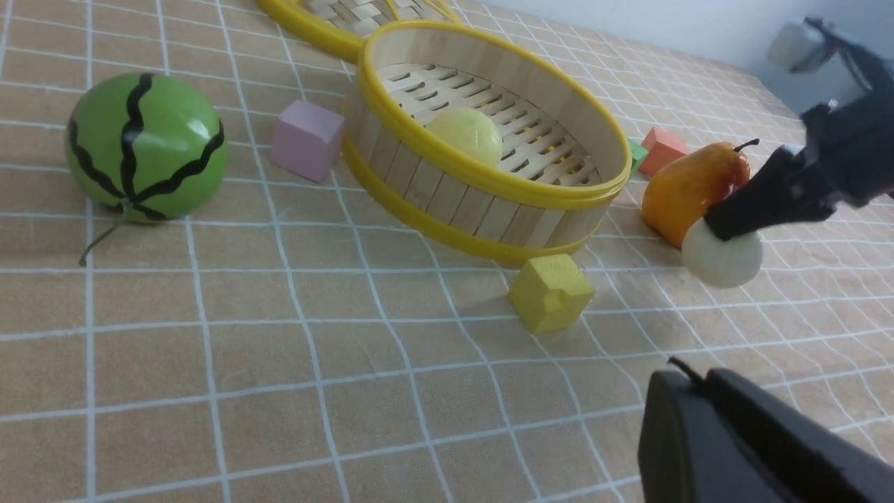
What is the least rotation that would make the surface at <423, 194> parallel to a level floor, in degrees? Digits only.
88
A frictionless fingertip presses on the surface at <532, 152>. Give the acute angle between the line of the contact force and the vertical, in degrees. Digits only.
2
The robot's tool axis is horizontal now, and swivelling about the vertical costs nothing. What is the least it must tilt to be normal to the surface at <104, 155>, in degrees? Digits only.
23
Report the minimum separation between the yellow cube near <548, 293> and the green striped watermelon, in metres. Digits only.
0.18
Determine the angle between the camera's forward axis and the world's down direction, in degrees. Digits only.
52
